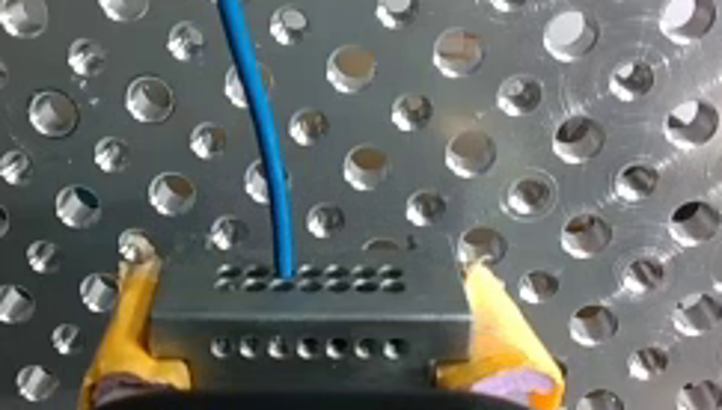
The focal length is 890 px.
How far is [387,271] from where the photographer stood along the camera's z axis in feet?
0.393

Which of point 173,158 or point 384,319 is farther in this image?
point 173,158

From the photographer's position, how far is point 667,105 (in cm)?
17.0

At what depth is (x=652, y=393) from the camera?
0.194 m

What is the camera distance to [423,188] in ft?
0.582

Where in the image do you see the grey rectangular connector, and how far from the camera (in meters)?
(310,316), 0.111 meters

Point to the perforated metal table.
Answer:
(625, 93)

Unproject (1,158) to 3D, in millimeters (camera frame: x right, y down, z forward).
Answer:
(-73, -9, 177)

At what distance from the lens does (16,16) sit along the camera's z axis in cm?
16.6

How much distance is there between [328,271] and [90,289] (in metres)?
0.089

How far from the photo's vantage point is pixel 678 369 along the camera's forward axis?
0.191 m

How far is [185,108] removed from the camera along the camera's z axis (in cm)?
17.2

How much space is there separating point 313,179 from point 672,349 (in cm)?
8.2

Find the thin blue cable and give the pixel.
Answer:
(245, 49)

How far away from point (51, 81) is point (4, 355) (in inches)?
2.54

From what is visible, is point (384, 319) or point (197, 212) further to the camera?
point (197, 212)

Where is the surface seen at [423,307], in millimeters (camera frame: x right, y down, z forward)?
(8, 13, 113)

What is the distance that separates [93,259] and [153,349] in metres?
0.079

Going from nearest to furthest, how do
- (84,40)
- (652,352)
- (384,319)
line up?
(384,319) → (84,40) → (652,352)

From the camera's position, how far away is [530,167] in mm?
175
